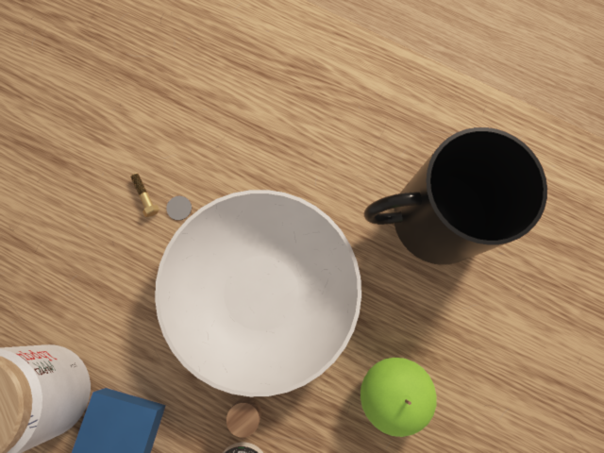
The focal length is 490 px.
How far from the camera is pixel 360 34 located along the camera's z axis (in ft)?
1.604

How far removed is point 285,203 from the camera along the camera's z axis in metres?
0.413

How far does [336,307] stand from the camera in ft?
1.351

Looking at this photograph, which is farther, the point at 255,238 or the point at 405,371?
the point at 255,238

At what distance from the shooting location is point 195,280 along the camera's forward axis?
1.379ft

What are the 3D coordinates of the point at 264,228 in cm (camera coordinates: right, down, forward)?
(-3.3, 0.2, 43.3)

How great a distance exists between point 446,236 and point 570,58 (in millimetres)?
1112

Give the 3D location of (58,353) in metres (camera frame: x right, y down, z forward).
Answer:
(-0.192, 0.100, 0.385)

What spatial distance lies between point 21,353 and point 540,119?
1.599ft

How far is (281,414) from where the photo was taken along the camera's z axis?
413mm

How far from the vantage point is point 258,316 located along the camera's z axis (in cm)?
42.5

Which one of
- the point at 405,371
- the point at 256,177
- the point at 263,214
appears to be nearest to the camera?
the point at 405,371

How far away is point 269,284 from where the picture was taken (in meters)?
0.431

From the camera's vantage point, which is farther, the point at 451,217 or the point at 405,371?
the point at 451,217

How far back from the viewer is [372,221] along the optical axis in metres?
0.404

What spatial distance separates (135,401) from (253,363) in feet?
0.322

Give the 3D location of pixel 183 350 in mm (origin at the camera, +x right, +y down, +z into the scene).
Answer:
(-93, 98, 385)

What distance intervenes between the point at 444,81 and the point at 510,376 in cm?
28.1

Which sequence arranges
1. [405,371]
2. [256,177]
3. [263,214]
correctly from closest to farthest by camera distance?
1. [405,371]
2. [263,214]
3. [256,177]

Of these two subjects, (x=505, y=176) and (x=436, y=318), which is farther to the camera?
(x=436, y=318)

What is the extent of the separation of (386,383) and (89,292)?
0.264 meters

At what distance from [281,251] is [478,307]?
183 millimetres

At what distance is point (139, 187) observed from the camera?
44.0 cm
